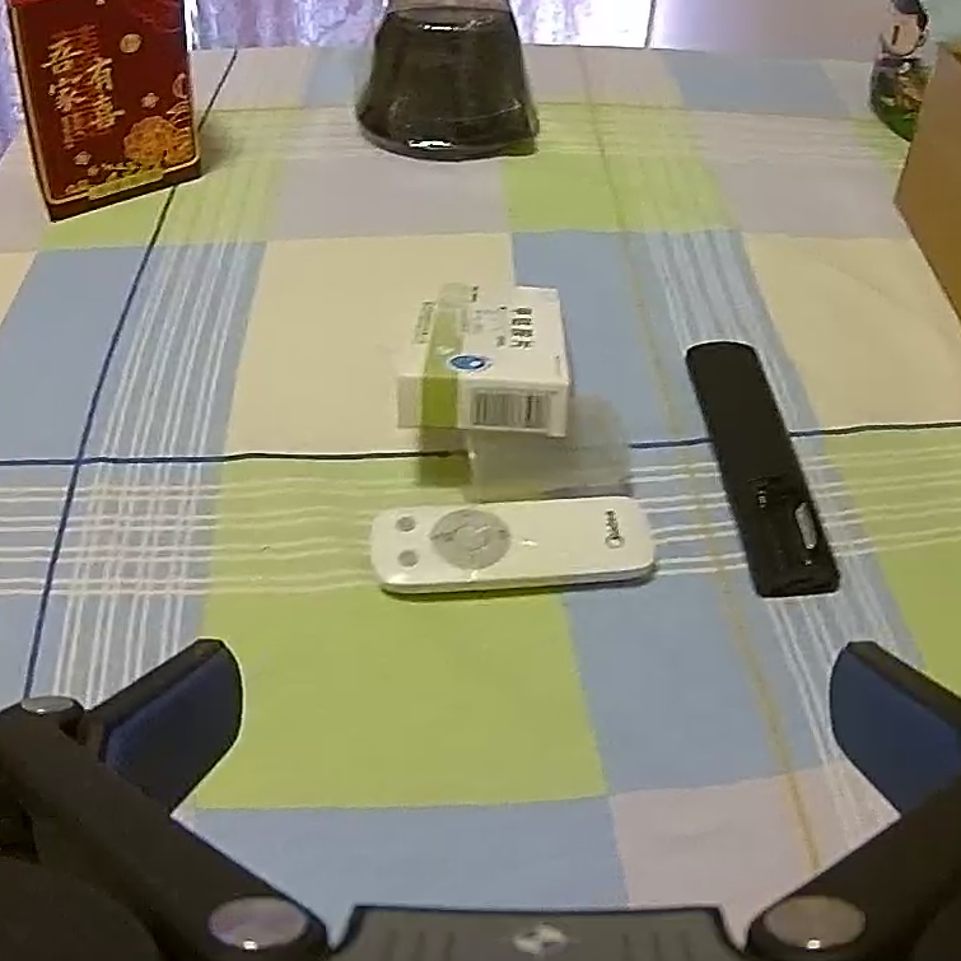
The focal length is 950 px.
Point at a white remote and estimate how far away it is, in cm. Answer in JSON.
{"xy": [535, 541], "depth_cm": 38.2}
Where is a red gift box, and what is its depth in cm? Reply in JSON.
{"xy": [97, 24], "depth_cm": 46.7}
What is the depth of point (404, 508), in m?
0.39
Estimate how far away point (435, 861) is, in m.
0.29
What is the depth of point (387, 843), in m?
0.30
